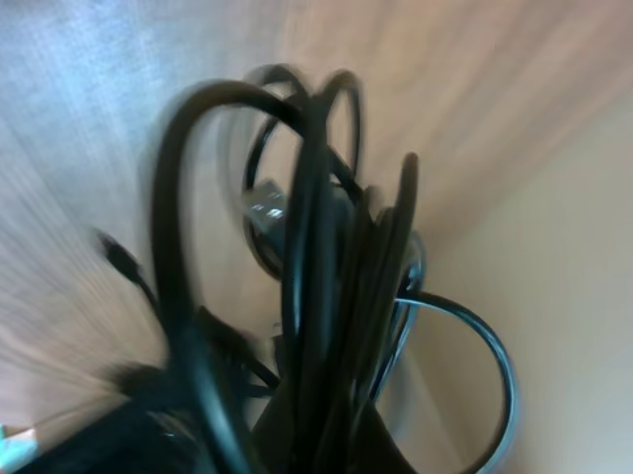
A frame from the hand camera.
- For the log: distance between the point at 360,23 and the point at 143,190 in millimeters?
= 162
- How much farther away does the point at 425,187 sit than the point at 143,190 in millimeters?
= 191
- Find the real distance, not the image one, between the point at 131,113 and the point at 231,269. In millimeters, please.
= 265
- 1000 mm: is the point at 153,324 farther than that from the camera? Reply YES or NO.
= NO.
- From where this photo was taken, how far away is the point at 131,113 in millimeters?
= 209
